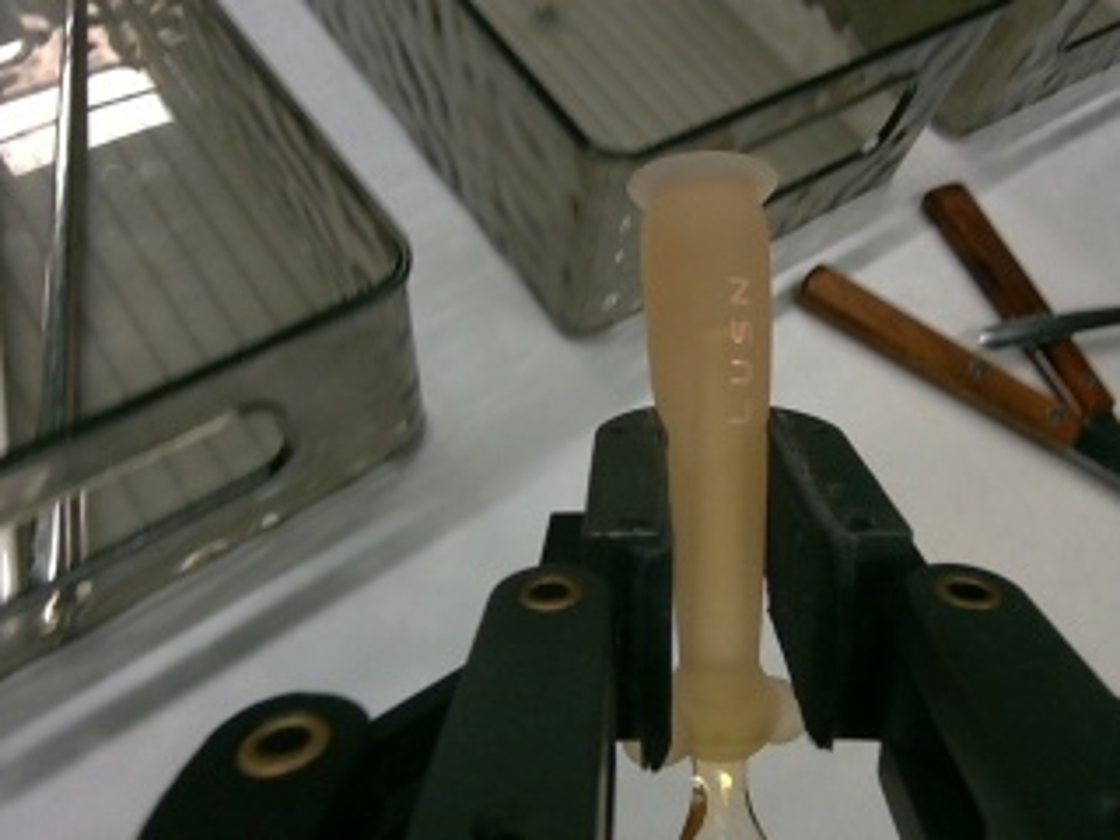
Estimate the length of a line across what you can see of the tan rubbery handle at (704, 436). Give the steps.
Physical size ≈ 7.3 cm
Endpoints: (701, 152), (709, 757)
Size in pixels = √((709 − 701)² + (757 − 152)²) = 605 px
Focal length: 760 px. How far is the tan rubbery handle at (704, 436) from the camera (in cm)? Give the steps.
Distance = focal length × physical size / size in pixels = 760 × 7.3 / 605 = 9.2 cm
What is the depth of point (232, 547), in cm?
18.2
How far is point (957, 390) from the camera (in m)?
0.239
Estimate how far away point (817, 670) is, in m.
0.077
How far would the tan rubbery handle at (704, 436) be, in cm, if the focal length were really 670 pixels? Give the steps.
Distance = focal length × physical size / size in pixels = 670 × 7.3 / 605 = 8.1 cm
